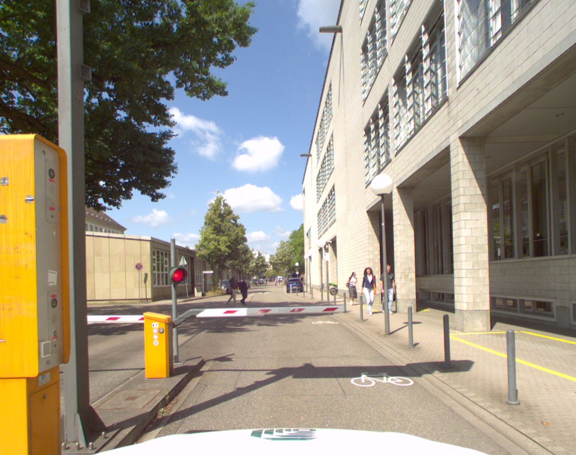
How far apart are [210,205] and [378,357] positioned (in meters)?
41.0

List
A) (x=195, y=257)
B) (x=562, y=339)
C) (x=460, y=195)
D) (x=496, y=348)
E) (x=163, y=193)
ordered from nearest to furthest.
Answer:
(x=496, y=348) → (x=562, y=339) → (x=460, y=195) → (x=163, y=193) → (x=195, y=257)

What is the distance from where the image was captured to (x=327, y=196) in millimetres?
38586

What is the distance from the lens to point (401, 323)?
11893 millimetres

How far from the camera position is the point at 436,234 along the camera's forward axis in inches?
822

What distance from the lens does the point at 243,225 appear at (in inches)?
1914

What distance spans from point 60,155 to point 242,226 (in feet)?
151

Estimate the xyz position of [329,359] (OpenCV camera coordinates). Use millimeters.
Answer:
(739, 2377, 7094)

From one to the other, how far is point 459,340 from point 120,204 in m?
16.5

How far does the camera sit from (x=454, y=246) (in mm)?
10333

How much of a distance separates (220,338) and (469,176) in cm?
728

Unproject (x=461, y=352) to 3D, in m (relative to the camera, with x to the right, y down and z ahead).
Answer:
(3.21, 2.29, 7.29)

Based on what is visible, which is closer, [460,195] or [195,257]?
[460,195]

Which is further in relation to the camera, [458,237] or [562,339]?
[458,237]

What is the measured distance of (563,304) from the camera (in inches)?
396

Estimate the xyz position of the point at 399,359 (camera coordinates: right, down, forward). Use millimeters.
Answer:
(2000, 2353, 7020)

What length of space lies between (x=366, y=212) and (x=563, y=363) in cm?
1520

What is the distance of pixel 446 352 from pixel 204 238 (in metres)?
36.2

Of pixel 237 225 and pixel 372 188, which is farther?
pixel 237 225

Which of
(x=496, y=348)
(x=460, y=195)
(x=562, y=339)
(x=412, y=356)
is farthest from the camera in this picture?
(x=460, y=195)

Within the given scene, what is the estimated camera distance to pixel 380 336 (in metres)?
9.60

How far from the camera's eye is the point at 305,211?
229ft

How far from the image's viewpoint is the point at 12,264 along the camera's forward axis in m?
2.32
